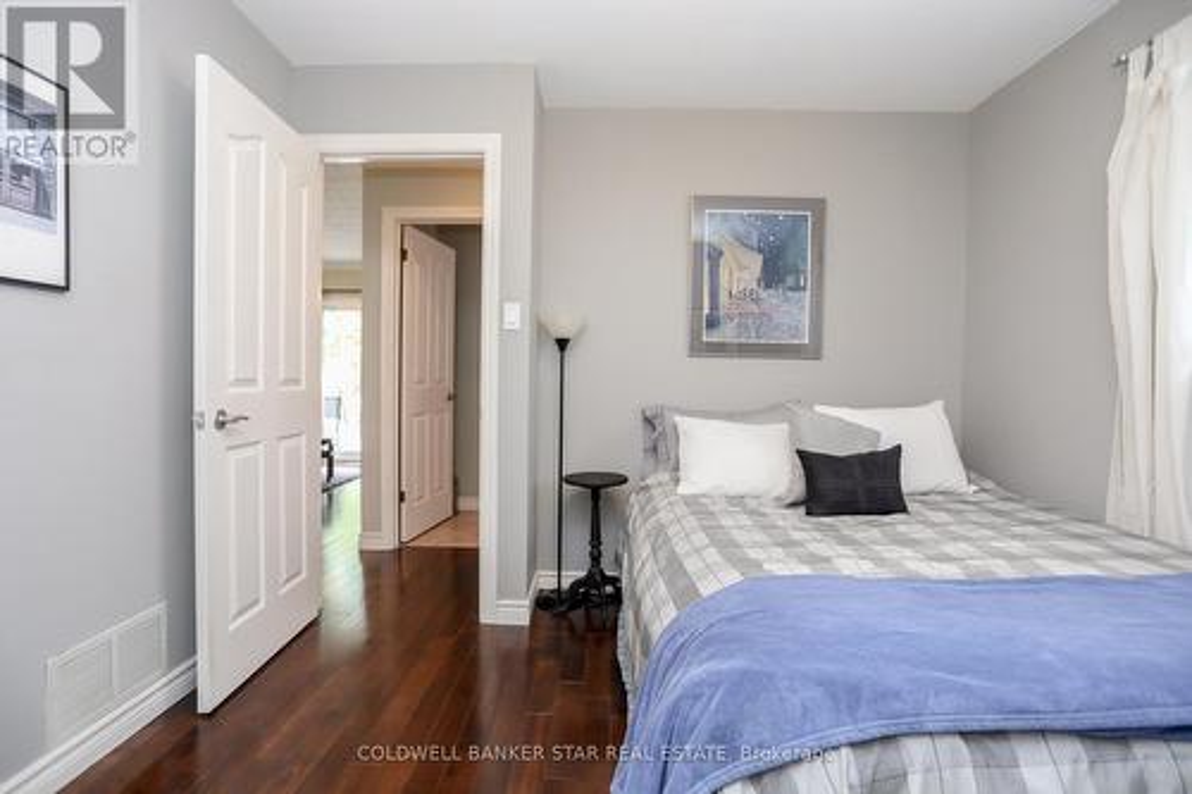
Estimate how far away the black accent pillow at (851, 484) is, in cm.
229.1
